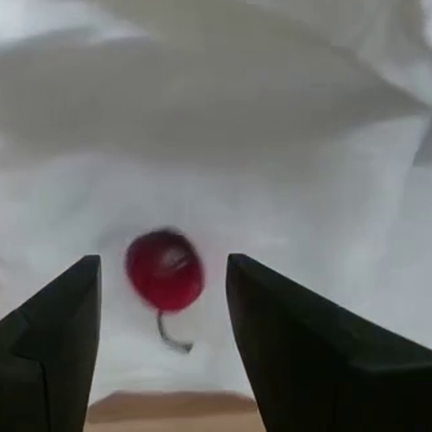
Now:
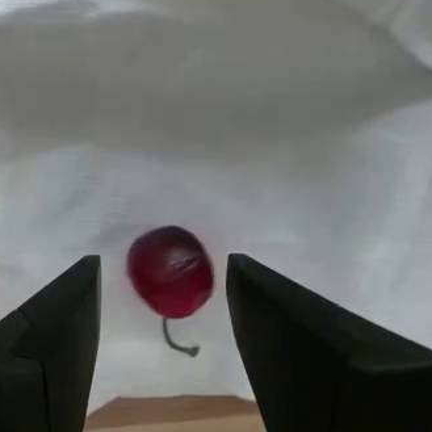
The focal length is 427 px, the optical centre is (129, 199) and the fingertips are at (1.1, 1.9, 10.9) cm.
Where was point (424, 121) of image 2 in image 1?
[396, 135]
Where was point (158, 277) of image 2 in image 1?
[153, 275]
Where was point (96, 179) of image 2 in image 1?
[98, 184]
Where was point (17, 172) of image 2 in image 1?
[27, 178]
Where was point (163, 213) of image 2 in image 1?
[158, 215]
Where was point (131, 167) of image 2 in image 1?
[130, 173]
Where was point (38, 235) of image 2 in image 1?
[45, 236]
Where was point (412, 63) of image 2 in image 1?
[380, 83]
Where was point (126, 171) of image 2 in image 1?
[125, 177]
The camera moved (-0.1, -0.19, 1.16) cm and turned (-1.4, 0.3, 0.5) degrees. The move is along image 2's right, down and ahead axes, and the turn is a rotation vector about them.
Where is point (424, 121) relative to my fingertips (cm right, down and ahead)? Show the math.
In image 1: (396, 135)
Lens distortion: small
Corrected for the turn = (396, 135) rotated by (1.4, -0.3, -0.5) degrees = (393, 122)
Disparity in x = 393 - 424 = -31 px
Pixels from centre = 393 - 129 = 264 px
Depth = (focal length * move right - pixels from centre * move ahead) / disparity = (427 * (-0.1) - 264 * 1.16) / (-31) = (-42.7 - 306.24) / (-31) = -348.94 / (-31) = 11.3 cm
Right of the camera = (x - centre x) * depth / focal length = (424 - 129) * 11.3 / 427 = 7.8 cm
Down from the camera = (y - centre y) * depth / focal length = (121 - 199) * 11.3 / 427 = -2.1 cm
Offset = (right, down, depth) - fingertips = (7.8, -2.1, 11.3) - (1.1, 1.9, 10.9) = (6.7, -4.0, 0.4) cm
Between the fingers? no
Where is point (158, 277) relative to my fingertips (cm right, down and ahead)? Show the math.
In image 1: (153, 275)
Lens distortion: small
Corrected for the turn = (153, 275) rotated by (1.4, -0.3, -0.5) degrees = (151, 264)
Disparity in y = 264 - 277 = -13 px
Pixels from centre = 264 - 199 = 65 px
Depth = (focal length * move down - pixels from centre * move ahead) / disparity = (427 * (-0.19) - 65 * 1.16) / (-13) = (-81.13 - 75.4) / (-13) = -156.53 / (-13) = 12.0 cm
Right of the camera = (x - centre x) * depth / focal length = (158 - 129) * 12.0 / 427 = 0.8 cm
Down from the camera = (y - centre y) * depth / focal length = (277 - 199) * 12.0 / 427 = 2.2 cm
Offset = (right, down, depth) - fingertips = (0.8, 2.2, 12.0) - (1.1, 1.9, 10.9) = (-0.3, 0.3, 1.1) cm
Between the fingers? maybe
